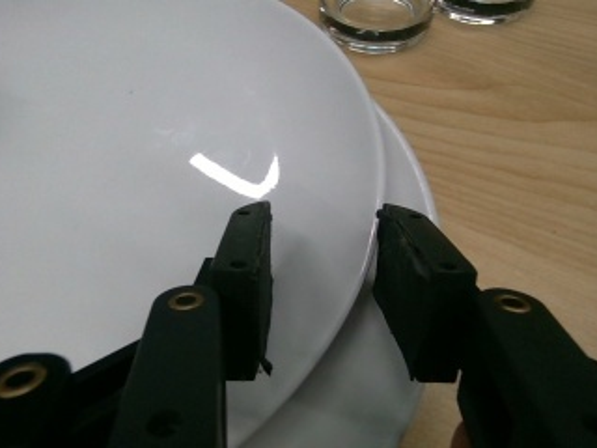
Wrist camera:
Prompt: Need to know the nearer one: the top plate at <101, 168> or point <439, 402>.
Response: point <439, 402>

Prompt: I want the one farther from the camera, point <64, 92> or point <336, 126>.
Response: point <64, 92>

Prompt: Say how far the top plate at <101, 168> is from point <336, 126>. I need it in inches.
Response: 3.4

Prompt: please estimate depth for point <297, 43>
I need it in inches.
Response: 6.1

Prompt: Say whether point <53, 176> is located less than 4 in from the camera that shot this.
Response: nope

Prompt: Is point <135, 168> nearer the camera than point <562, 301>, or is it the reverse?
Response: point <562, 301>

